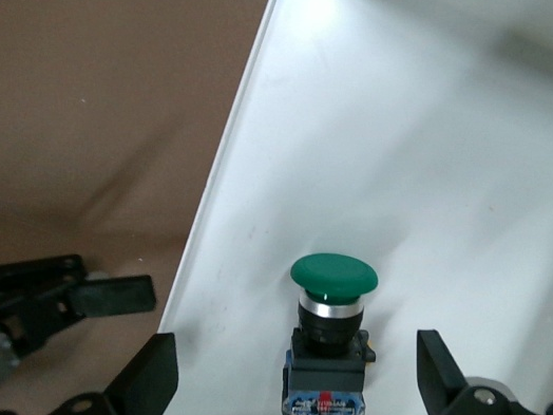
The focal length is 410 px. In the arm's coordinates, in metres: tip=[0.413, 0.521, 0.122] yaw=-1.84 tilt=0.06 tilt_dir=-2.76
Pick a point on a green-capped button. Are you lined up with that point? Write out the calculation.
Green-capped button: pixel (334, 278)
Where the gripper would land: (296, 316)
Error right in the image ≈ 0.017 m
Error up in the image ≈ 0.018 m
Image right, in the arm's axes = (cos(yaw), sin(yaw)) = (cos(-1.84), sin(-1.84)) = (-0.266, -0.964)
Image up, in the arm's axes = (-sin(yaw), cos(yaw)) = (0.964, -0.266)
Move = error right · image right + error up · image up = 0.017 · (-0.266, -0.964) + 0.018 · (0.964, -0.266) = (0.013, -0.021) m
Goal = tip + move = (0.413, 0.521) + (0.013, -0.021) = (0.426, 0.500) m
Length of the move = √(0.013² + (-0.021)²) = 0.025 m
Lined up (within 0.02 m)? 0.025 ≥ 0.02, so no
